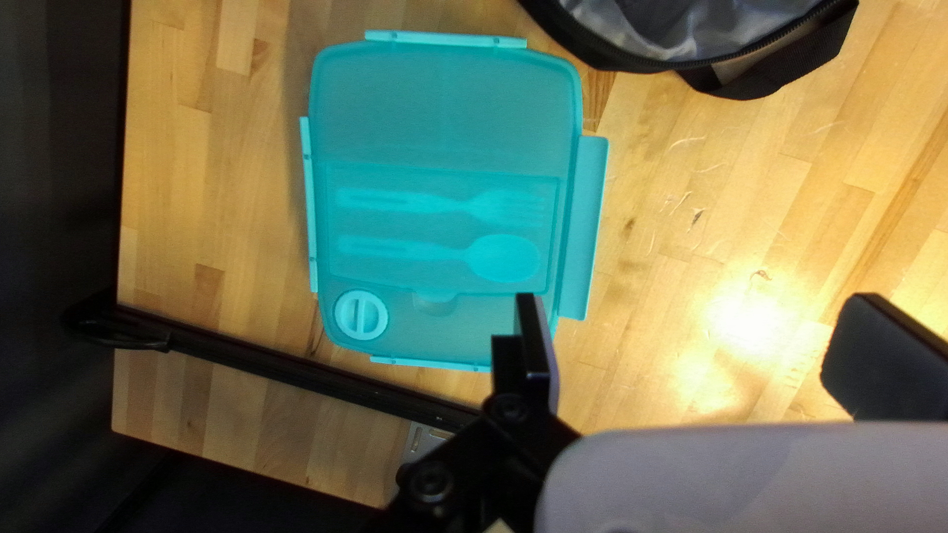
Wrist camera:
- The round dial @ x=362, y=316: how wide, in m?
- 0.042 m.
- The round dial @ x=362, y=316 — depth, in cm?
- 39.6 cm.
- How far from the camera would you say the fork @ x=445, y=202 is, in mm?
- 361 mm.
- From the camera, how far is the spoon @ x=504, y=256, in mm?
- 370 mm.
